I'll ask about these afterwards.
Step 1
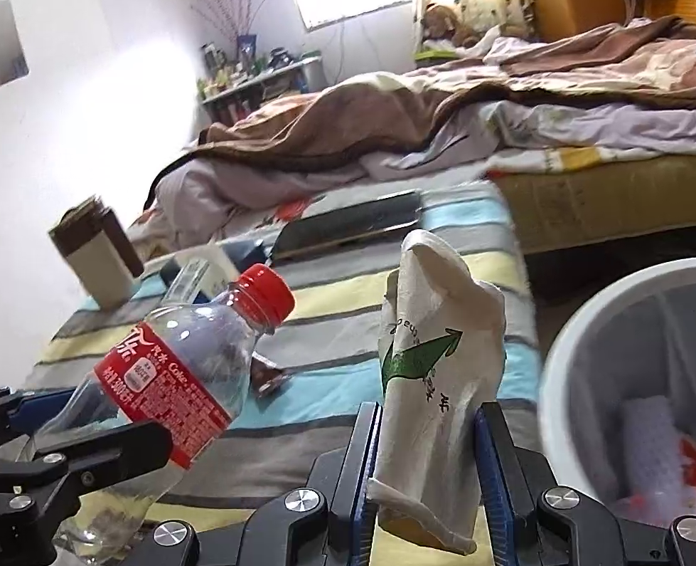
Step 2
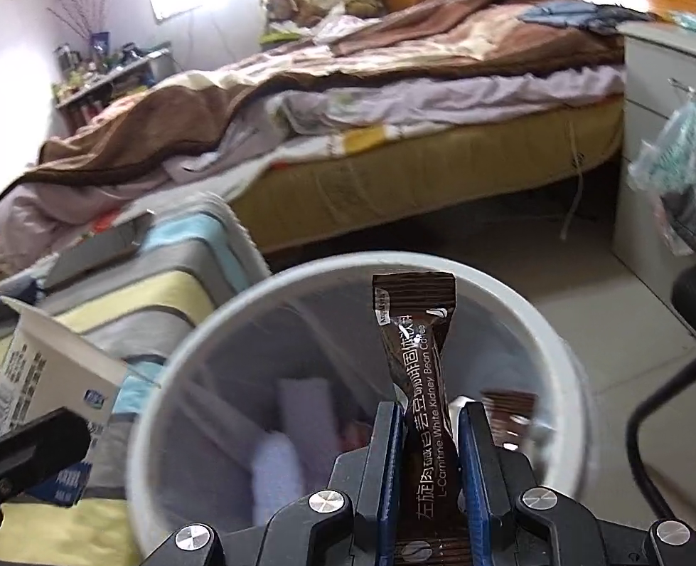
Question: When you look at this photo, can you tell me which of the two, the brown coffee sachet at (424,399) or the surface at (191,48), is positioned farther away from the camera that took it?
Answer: the surface at (191,48)

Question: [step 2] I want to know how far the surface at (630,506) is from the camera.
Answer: roughly 0.510m

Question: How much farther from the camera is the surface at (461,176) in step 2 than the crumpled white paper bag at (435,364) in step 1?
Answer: 0.714m

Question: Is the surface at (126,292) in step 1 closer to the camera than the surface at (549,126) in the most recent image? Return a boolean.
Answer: true

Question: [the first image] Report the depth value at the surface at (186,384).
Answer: roughly 0.156m

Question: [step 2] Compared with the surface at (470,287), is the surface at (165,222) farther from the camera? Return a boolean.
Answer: true

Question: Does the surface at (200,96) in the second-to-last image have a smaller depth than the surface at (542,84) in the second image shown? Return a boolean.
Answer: false

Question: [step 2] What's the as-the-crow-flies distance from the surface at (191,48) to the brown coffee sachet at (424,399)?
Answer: roughly 3.057m

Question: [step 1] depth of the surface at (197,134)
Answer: roughly 2.474m

